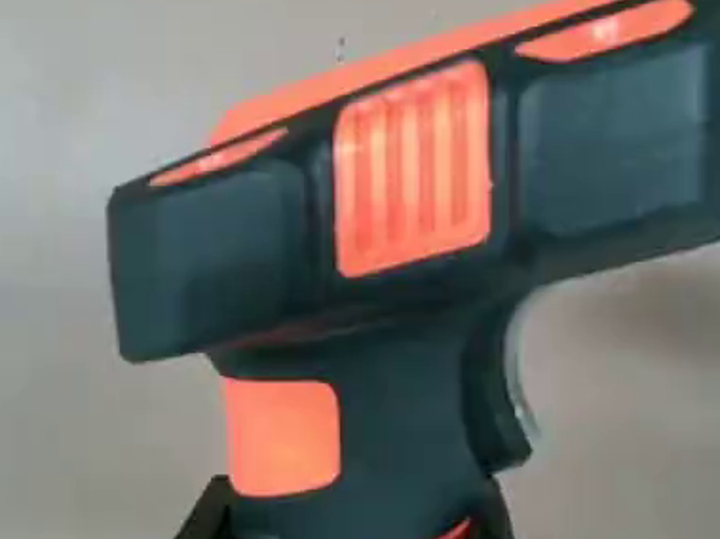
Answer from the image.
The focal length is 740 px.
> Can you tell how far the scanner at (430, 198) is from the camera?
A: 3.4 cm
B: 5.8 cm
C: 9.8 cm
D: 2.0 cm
C
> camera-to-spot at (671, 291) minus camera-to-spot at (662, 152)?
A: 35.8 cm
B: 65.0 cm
A
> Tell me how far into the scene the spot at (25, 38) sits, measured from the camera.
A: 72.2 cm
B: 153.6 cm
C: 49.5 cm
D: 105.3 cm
C
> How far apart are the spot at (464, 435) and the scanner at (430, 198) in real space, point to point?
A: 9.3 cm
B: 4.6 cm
B
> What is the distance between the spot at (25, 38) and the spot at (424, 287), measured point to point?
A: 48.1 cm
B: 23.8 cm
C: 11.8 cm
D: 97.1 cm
A
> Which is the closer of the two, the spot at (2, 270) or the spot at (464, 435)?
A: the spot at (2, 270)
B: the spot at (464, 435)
B
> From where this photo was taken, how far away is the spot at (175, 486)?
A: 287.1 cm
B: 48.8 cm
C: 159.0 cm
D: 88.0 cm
B
